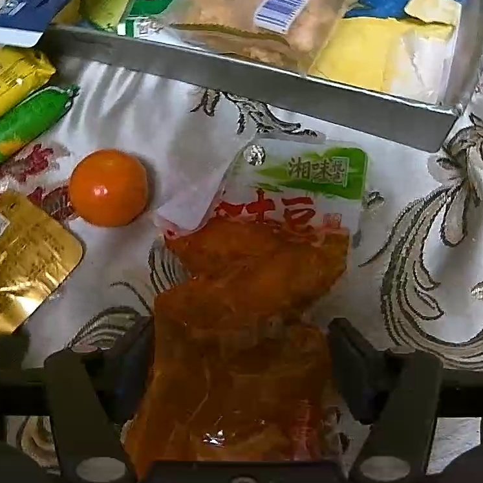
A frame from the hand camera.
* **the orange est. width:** 3.7 centimetres.
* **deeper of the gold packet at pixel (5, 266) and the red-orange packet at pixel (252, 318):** The gold packet.
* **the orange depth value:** 19.3 centimetres.
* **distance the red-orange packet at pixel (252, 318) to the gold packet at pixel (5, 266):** 11.6 centimetres.
